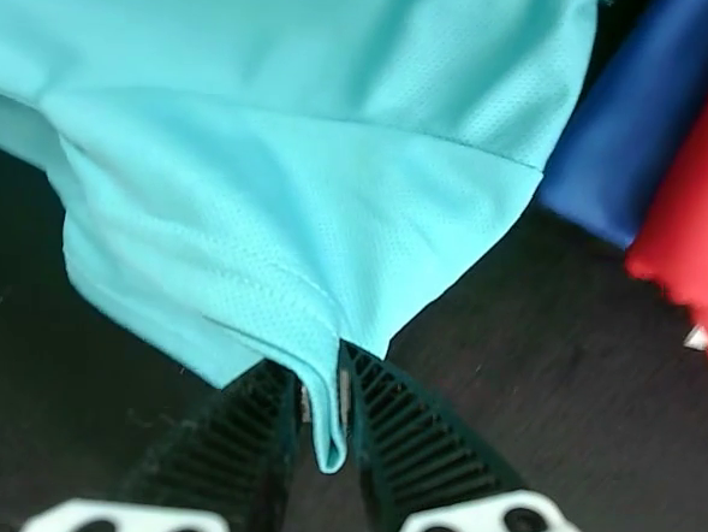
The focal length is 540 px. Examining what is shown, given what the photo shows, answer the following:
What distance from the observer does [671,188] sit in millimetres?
149

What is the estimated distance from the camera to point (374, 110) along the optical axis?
156mm

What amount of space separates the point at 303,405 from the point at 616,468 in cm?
19.5

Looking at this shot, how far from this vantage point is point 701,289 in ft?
0.461

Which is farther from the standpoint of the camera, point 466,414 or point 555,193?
point 466,414

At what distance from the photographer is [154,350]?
23.5 cm

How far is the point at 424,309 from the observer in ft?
0.736

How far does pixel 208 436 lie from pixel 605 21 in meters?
0.177

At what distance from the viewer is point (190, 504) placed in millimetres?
81

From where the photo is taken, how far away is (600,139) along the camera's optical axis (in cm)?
16.0

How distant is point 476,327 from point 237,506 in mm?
159

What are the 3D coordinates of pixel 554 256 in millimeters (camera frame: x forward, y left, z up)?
(212, -79, 4)

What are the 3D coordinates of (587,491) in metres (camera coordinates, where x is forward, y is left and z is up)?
(0.254, -0.111, -0.107)

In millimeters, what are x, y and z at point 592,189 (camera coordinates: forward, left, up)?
(162, -72, 23)

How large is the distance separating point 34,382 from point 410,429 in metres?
0.209

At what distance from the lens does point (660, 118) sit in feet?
0.504

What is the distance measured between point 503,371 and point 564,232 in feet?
0.215

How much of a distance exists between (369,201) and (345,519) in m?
0.182

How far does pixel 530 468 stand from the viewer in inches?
9.86

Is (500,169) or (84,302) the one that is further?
(84,302)

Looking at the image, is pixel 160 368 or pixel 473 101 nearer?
pixel 473 101
